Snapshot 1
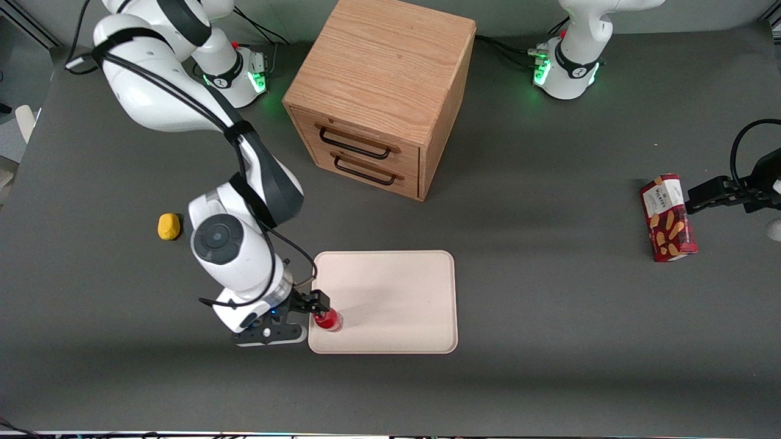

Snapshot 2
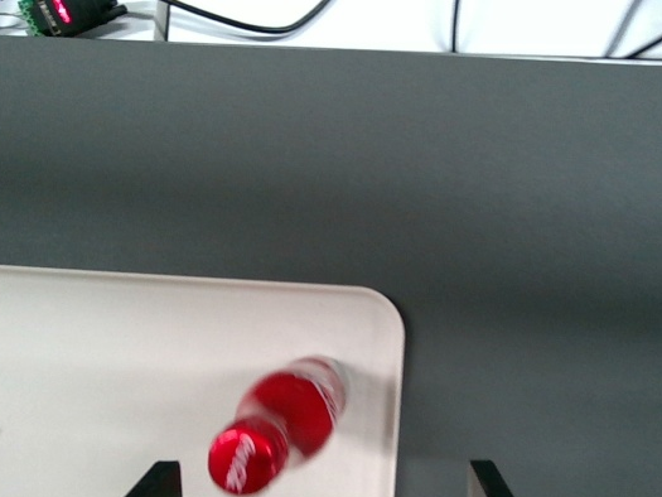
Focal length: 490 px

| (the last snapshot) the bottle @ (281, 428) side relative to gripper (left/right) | left |
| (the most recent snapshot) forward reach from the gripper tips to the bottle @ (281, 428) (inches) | 2.8 |
